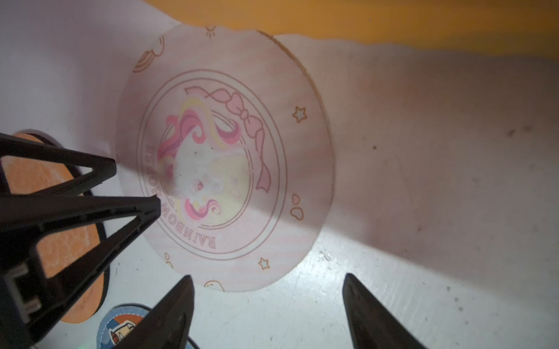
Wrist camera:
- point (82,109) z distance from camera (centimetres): 18
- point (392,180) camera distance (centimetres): 11
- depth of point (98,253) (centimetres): 12
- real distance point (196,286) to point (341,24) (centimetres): 20
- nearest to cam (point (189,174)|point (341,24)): point (341,24)
